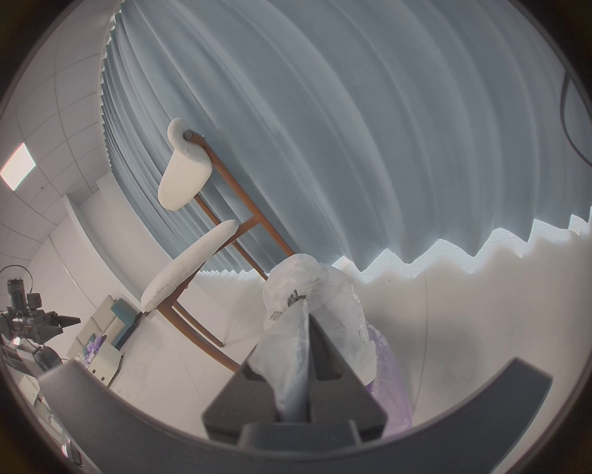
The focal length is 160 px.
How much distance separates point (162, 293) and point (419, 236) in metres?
0.675

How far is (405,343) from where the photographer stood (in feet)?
0.995

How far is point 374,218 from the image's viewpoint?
503 mm

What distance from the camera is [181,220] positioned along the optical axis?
115.3 cm

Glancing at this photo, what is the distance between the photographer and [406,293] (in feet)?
1.344

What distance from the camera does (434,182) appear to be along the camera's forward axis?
0.339m

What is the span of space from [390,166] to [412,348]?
44.2cm

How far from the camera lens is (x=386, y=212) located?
0.415 meters

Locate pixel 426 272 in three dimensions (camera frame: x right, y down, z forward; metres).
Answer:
(0.423, 0.113, 0.415)

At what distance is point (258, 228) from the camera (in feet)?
2.290

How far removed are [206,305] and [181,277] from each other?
1051 mm

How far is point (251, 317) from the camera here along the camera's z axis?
2.402ft

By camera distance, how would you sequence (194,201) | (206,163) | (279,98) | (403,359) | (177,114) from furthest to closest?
(194,201)
(177,114)
(206,163)
(279,98)
(403,359)

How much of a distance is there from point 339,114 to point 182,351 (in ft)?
4.668

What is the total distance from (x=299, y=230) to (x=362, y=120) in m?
0.424

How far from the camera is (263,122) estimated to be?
0.464 m

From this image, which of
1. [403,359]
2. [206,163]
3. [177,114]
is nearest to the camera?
[403,359]

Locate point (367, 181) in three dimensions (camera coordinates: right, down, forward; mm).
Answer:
(208, -160, 419)

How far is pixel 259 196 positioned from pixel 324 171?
0.256 meters

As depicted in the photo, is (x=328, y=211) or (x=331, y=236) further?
(x=331, y=236)

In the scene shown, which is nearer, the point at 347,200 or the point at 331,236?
the point at 347,200

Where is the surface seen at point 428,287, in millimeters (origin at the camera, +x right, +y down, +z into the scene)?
(398, 148, 376)

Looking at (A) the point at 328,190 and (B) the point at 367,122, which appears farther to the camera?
(A) the point at 328,190
